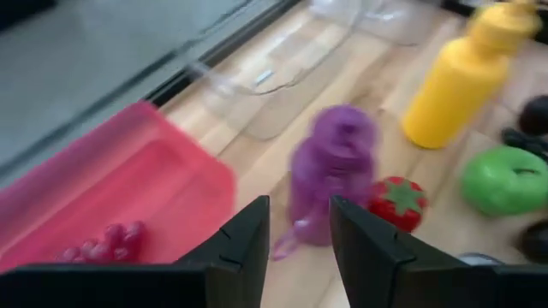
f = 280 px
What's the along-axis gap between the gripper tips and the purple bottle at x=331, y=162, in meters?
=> Roughly 0.08 meters
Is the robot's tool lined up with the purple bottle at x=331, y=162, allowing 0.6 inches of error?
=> No
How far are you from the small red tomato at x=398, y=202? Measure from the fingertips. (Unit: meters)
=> Roughly 0.21 meters
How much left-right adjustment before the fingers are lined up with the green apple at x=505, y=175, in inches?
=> 9 inches right
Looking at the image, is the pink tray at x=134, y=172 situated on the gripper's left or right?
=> Left
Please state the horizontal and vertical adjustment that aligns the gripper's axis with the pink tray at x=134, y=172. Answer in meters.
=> 0.21 meters left, then 0.09 meters down
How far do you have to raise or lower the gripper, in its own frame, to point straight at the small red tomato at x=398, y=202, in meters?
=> 0.09 meters down
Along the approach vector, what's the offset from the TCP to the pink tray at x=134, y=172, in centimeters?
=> Roughly 25 centimeters
